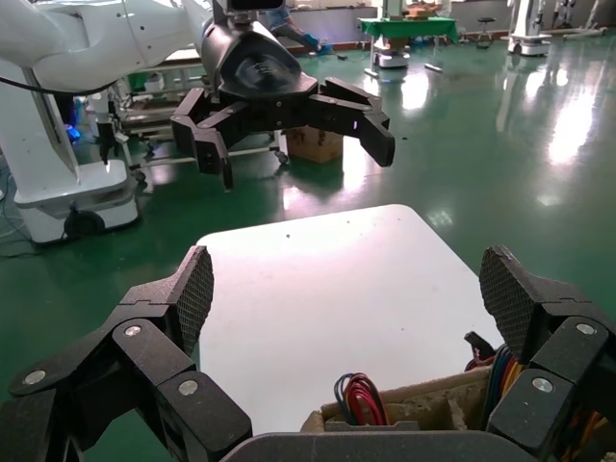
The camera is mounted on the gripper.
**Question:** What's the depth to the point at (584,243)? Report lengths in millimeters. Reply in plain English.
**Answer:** The z-distance from the camera to the point at (584,243) is 2014 millimeters.

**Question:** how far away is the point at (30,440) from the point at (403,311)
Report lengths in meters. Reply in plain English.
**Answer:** The distance from the point at (403,311) to the point at (30,440) is 0.727 meters.

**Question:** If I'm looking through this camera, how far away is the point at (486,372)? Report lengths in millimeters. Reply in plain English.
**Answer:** In camera coordinates, the point at (486,372) has a depth of 346 millimeters.

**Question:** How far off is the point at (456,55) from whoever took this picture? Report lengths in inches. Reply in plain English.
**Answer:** The estimated depth of the point at (456,55) from the camera is 219.7 inches.

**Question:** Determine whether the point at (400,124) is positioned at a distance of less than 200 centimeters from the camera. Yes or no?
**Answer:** No

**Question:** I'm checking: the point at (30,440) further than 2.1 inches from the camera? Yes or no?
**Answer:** Yes

